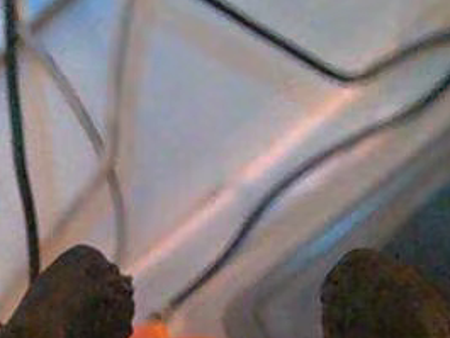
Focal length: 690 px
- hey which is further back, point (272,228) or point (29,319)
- Point (272,228).
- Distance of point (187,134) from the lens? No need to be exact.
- I'd say 45 cm.
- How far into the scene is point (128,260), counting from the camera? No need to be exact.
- It's 46 cm away.
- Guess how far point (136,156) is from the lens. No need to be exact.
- 44 cm, roughly.
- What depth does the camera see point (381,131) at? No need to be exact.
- Close to 45 cm.
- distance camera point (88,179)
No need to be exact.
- The depth is 43 cm.
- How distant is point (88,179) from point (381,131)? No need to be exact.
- roughly 19 cm
